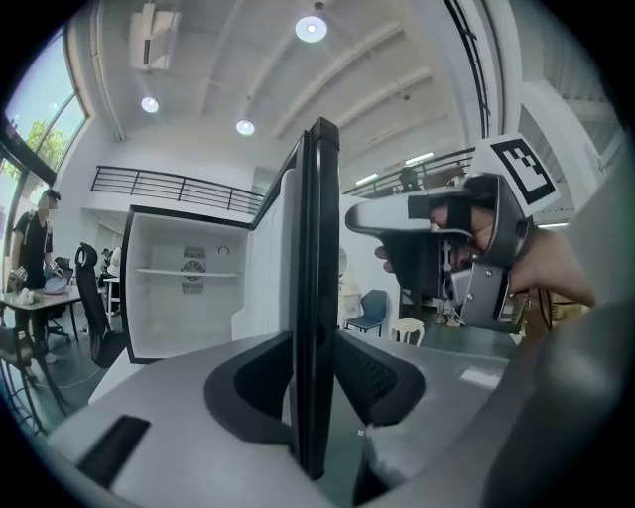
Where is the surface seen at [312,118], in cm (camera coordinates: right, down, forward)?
(-17.1, -447.4, 391.9)

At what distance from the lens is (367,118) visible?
373.2cm

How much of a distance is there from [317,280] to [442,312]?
161.60 inches

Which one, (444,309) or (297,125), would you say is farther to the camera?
(297,125)

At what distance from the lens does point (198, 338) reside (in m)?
0.48

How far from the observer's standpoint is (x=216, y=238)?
56.8 cm

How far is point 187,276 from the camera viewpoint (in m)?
0.49

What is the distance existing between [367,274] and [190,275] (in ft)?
7.08

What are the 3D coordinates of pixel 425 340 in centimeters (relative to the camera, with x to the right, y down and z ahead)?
(193.6, 155.6, 212.5)

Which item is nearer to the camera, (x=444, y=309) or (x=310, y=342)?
(x=310, y=342)

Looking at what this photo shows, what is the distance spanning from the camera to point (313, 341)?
3.88 inches

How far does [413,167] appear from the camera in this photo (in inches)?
128.78

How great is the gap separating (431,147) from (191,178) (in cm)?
719.8

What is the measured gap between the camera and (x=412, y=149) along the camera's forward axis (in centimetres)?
410.5

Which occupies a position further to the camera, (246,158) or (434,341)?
(246,158)

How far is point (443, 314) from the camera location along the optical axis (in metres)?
2.69

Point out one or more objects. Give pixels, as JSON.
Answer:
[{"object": "person", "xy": [35, 238]}, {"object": "fridge door", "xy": [316, 218]}]

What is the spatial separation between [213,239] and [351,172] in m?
6.47
